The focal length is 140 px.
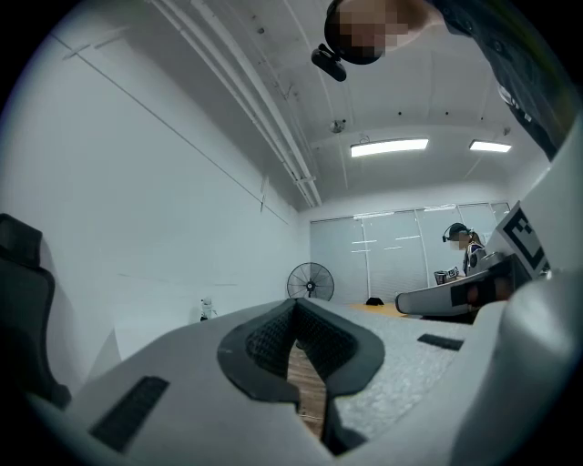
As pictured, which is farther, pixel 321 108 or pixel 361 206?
pixel 361 206

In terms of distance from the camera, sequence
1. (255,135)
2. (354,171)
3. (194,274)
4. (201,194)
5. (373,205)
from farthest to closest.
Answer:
(354,171)
(373,205)
(255,135)
(201,194)
(194,274)

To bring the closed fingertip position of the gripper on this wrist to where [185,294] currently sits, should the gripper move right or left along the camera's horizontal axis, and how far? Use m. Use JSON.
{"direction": "left", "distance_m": 0.793}

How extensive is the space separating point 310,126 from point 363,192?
1.75 m

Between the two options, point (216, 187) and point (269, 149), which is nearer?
point (216, 187)

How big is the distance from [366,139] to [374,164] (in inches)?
48.52

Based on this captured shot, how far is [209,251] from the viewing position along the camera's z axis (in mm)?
1071

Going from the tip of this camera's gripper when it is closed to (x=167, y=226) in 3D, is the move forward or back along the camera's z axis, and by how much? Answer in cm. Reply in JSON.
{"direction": "forward", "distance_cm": 65.2}

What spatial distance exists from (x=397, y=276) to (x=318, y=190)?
96.97 inches

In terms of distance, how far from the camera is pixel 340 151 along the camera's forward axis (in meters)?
1.91

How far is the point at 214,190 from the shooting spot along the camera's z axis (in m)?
1.18

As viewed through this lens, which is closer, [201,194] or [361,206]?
[201,194]

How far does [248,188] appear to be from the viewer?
5.428ft

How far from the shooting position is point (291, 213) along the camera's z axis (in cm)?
288.6

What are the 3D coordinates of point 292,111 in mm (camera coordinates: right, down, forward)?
(8, -1660, 1543)

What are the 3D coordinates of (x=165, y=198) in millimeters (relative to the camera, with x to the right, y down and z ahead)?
(-893, -231, 754)

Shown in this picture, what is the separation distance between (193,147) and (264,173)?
1199mm

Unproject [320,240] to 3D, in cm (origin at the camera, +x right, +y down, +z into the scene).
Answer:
(57.5, 18.8, 279.2)

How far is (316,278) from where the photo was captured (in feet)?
7.39

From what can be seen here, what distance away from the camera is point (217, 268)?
1123 mm

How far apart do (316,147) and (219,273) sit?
2.89 metres

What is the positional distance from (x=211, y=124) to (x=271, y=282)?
2109 mm

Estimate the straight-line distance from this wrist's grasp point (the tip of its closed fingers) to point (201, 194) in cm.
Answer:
128.3

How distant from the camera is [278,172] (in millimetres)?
2498

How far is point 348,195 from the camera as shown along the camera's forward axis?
9.393ft

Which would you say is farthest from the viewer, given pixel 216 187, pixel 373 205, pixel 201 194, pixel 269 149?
pixel 373 205

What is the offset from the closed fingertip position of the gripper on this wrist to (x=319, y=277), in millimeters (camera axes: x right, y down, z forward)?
(451, 723, 2142)
